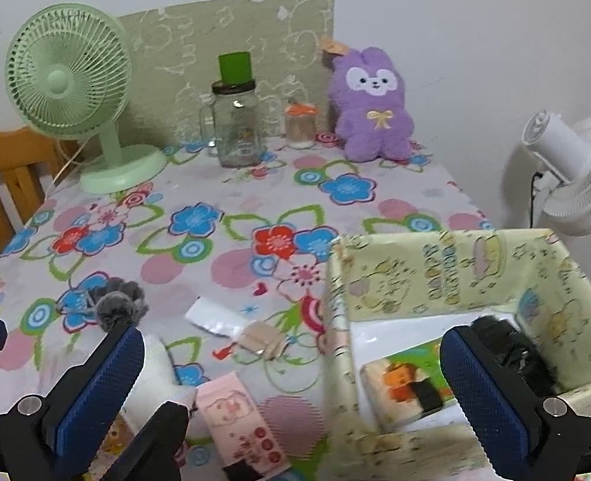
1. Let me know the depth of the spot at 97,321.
29.9 cm, roughly.
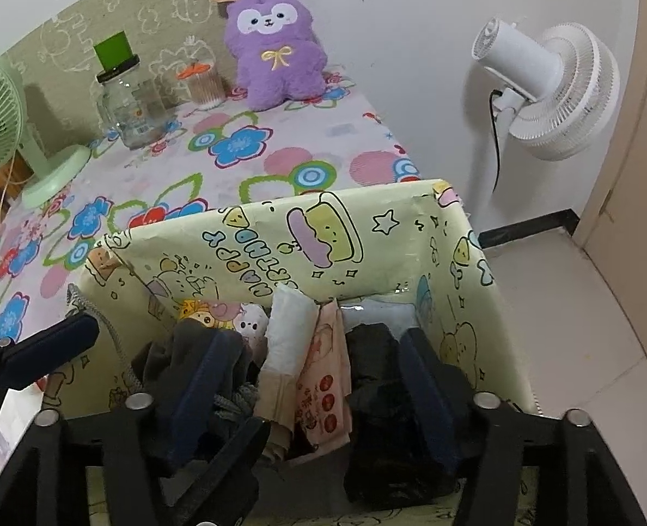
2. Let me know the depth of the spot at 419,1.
46.0 cm, roughly.
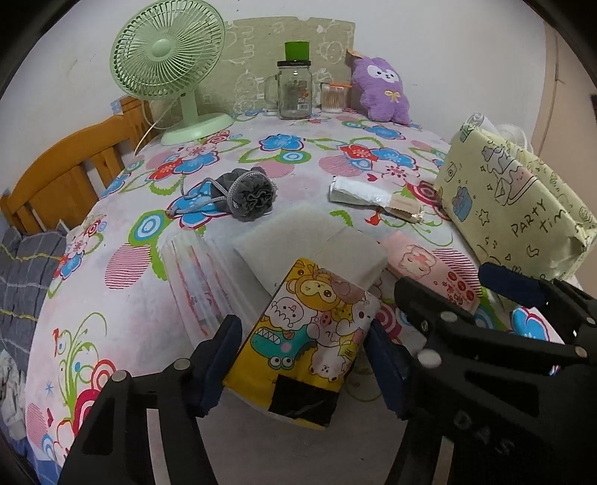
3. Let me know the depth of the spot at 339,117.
45.2 cm, roughly.
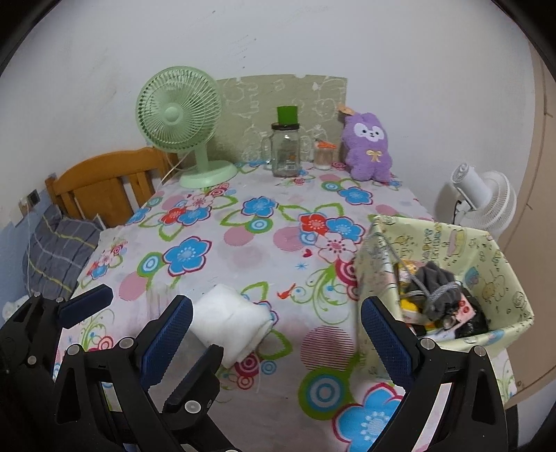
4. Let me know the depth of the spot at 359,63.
43.4 cm, roughly.
